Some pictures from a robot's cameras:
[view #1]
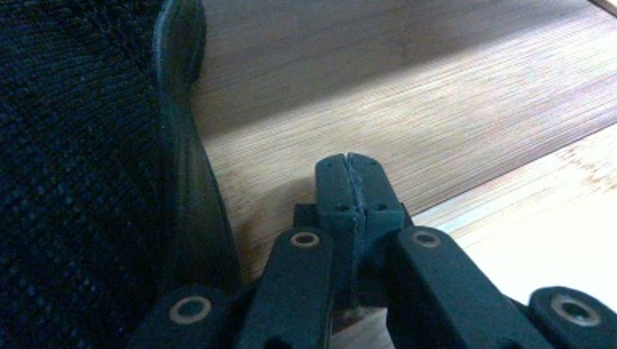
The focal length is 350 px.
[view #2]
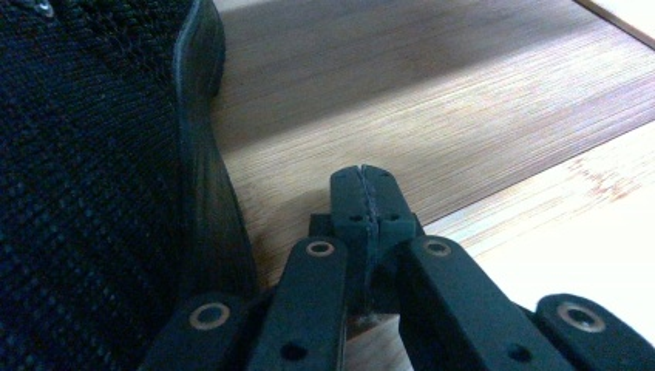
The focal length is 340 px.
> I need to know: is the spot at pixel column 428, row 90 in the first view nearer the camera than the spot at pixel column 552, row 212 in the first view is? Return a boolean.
false
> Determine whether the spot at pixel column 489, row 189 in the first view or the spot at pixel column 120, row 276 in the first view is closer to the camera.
The spot at pixel column 120, row 276 in the first view is closest.
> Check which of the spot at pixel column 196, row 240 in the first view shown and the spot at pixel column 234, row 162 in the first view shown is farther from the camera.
the spot at pixel column 234, row 162 in the first view shown
